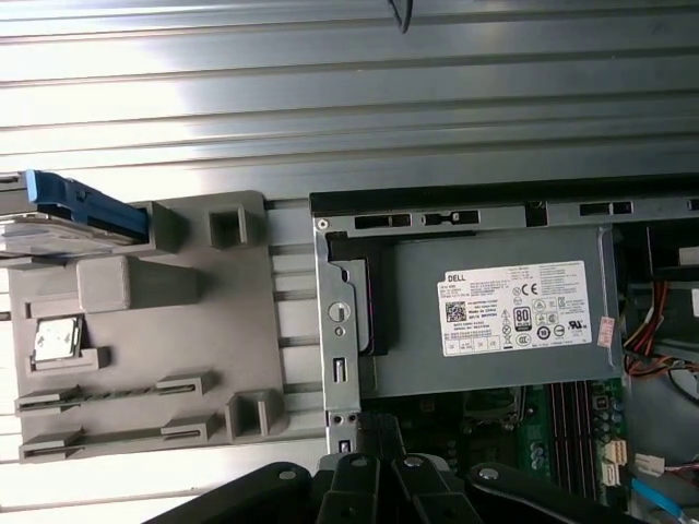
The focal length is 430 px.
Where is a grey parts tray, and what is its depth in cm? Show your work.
Position in the image: (208, 268)
Endpoints: (15, 340), (275, 314)
Apparent size = √((275 − 15)² + (340 − 314)²) = 261 px
Actual size ≈ 21.8 cm
Depth = focal length × actual size ÷ apparent size = 430 × 21.8 ÷ 261 = 35.9 cm
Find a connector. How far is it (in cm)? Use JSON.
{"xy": [615, 450], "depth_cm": 35.0}
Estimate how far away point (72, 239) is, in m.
0.285
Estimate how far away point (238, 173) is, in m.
0.375
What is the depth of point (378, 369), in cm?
21.5
